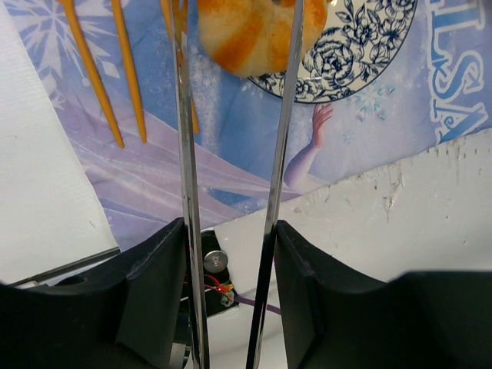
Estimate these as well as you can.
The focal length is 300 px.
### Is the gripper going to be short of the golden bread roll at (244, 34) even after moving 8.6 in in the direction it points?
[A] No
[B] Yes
A

